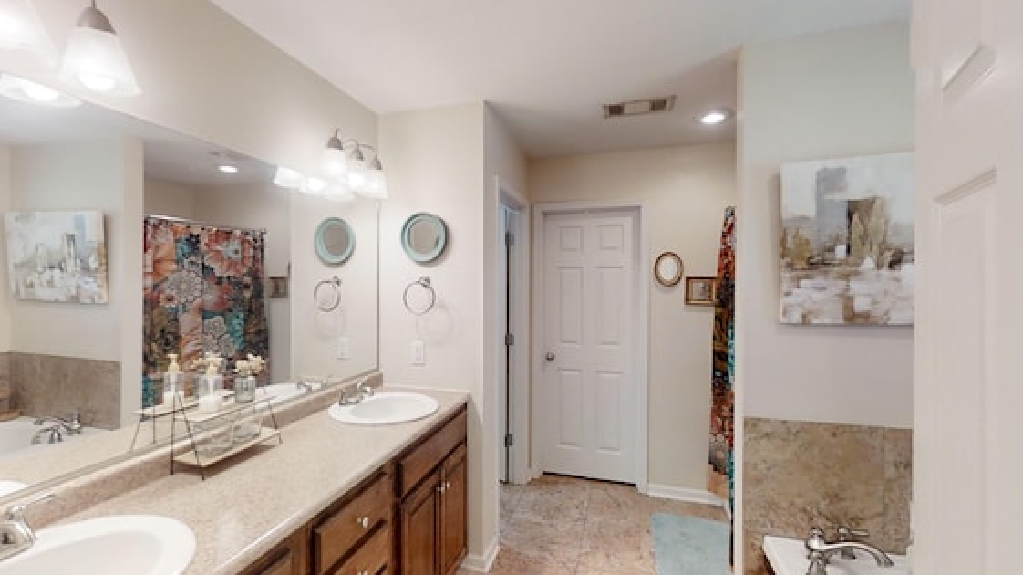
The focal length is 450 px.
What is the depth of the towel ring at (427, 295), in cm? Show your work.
Opposite edges: (422, 276), (422, 315)
True size ≈ 20.8 cm
Apparent size = 315 - 276 = 39 px
Depth = focal length * true size / apparent size = 450 * 20.8 / 39 = 240.0 cm
